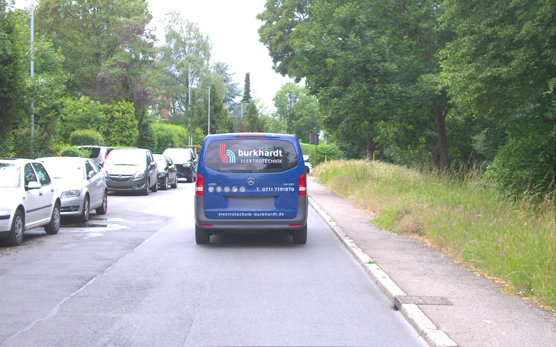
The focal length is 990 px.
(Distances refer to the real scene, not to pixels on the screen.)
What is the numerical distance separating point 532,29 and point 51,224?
9396 millimetres

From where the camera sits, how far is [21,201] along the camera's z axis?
1601cm

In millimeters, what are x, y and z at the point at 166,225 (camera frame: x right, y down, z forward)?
(-2237, 1129, 20206)

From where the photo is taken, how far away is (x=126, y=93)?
62.8 meters

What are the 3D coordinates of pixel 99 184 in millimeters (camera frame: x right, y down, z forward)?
(-3986, 328, 22417)

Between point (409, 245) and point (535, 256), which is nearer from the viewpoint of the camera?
point (535, 256)

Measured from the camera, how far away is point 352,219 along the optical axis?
22019mm

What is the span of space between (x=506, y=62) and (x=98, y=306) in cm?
1197

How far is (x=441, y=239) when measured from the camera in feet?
52.8

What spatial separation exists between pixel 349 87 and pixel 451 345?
97.5ft

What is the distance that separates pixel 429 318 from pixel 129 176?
2555 cm

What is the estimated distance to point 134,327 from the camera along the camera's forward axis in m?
8.61

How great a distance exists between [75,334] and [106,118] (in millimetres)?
53988

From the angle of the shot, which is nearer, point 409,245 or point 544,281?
point 544,281

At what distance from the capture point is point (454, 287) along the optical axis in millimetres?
11000

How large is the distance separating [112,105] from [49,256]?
48613mm

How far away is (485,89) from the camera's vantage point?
1929 centimetres

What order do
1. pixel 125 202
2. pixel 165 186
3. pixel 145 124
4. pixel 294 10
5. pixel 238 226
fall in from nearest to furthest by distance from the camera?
pixel 238 226 < pixel 125 202 < pixel 165 186 < pixel 145 124 < pixel 294 10

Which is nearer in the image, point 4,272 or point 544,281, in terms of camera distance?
point 544,281

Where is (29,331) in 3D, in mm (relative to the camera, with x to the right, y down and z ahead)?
(-2092, 1362, 8426)

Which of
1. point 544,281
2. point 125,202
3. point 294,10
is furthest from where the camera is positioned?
point 294,10

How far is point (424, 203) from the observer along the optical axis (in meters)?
20.1

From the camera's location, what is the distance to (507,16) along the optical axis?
1963 cm
